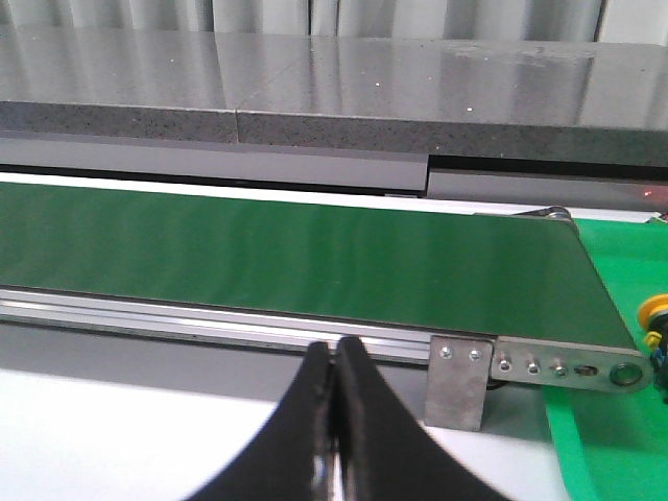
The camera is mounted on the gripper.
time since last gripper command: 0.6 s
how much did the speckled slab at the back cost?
can't tell from a photo

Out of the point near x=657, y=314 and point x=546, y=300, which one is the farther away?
the point near x=657, y=314

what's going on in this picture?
a long, flat dark green surface in a metal frame, like a conveyor, sits in front of a speckled grey slab, with a dark pointed gripper at the bottom of the view.

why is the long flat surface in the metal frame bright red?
it's not red, it's dark green.

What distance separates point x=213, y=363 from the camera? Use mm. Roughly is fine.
365 millimeters

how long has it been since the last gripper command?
0.6 seconds

